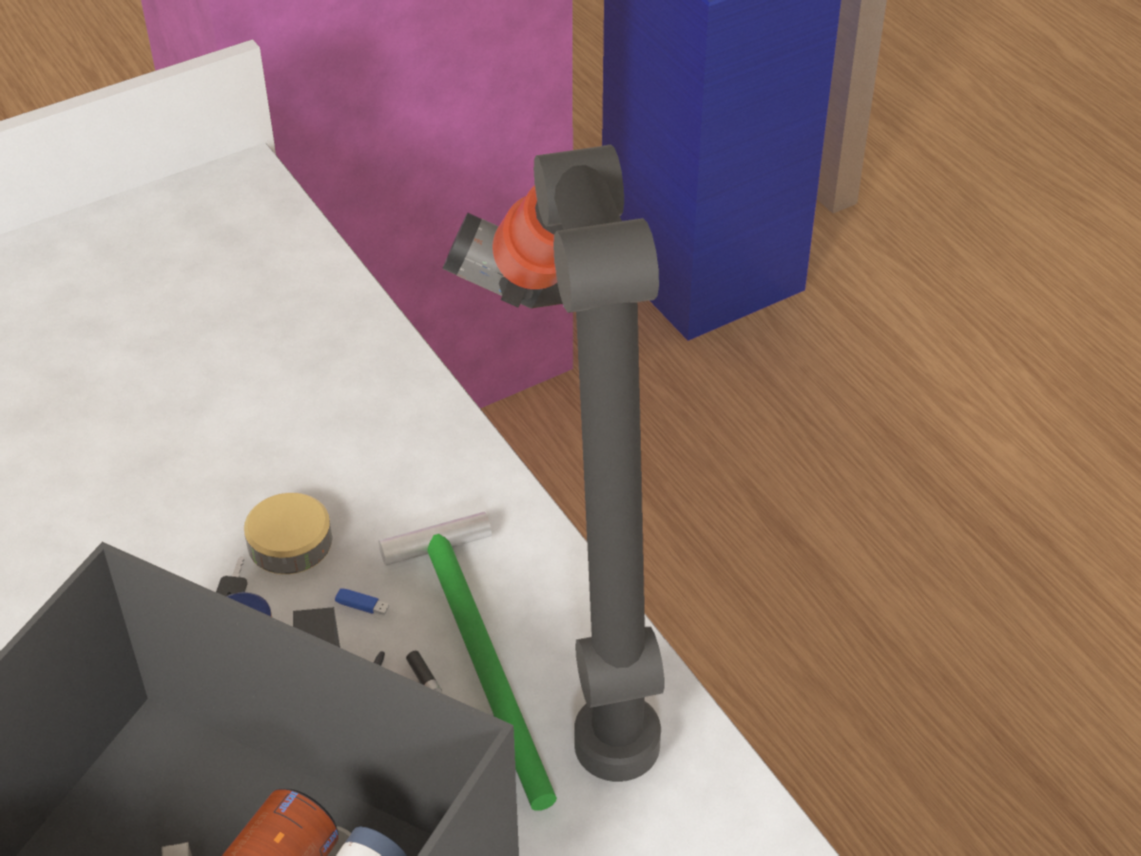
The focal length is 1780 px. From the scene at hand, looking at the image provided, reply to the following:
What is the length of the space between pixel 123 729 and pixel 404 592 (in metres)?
0.297

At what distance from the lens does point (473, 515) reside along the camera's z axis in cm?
178.5

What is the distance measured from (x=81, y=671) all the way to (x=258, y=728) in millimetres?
163

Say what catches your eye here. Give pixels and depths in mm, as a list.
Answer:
- key (233, 581): 1755 mm
- can (288, 533): 1757 mm

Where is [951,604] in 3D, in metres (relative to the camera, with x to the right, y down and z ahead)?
(0.623, 0.289, 2.907)

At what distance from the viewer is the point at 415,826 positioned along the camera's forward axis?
61.56 inches

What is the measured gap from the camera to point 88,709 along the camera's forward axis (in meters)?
1.570

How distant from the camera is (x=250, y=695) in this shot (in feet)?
5.089

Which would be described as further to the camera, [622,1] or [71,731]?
[622,1]

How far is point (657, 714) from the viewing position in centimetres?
161.2

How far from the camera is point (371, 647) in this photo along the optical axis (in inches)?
67.07

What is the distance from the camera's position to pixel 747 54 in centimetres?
293.1

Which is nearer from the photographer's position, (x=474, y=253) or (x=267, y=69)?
(x=474, y=253)

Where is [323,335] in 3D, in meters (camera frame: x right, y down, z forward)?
(-0.279, -0.105, 2.006)

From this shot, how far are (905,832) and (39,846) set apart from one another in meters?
1.448

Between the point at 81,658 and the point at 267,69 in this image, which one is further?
the point at 267,69

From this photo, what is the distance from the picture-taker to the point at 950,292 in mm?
3436

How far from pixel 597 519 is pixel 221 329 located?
2.469 feet
